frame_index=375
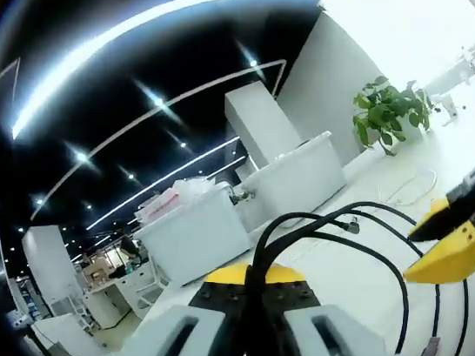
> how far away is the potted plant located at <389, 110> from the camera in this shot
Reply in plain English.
In camera coordinates, the potted plant located at <389, 110> has a depth of 51 cm.
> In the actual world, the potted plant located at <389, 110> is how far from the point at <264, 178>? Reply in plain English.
The straight-line distance between the potted plant located at <389, 110> and the point at <264, 178> is 59 cm.
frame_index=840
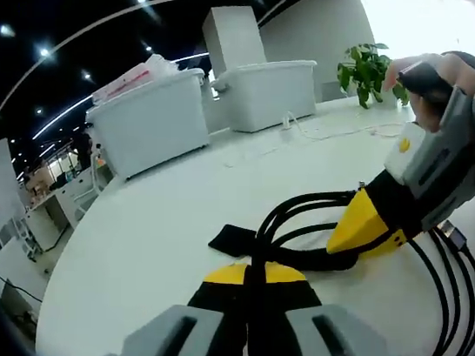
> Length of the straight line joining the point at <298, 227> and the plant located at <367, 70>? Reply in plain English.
In the real scene, the point at <298, 227> and the plant located at <367, 70> are separated by 79 cm, point to point.
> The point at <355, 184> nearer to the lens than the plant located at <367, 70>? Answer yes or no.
Yes.
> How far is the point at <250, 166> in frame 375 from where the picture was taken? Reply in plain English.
From the lens, the point at <250, 166> in frame 375 is about 490 cm away.
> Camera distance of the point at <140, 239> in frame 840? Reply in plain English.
The point at <140, 239> in frame 840 lies at roughly 23 cm from the camera.
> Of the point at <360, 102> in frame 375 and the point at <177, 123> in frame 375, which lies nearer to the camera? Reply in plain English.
Comparing the point at <360, 102> in frame 375 and the point at <177, 123> in frame 375, the smaller distance from the camera belongs to the point at <360, 102> in frame 375.
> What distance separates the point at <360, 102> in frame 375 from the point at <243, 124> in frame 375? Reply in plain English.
The Euclidean distance from the point at <360, 102> in frame 375 to the point at <243, 124> in frame 375 measures 245 cm.
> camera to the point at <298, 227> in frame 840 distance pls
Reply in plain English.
The photo places the point at <298, 227> in frame 840 at a depth of 17 cm.
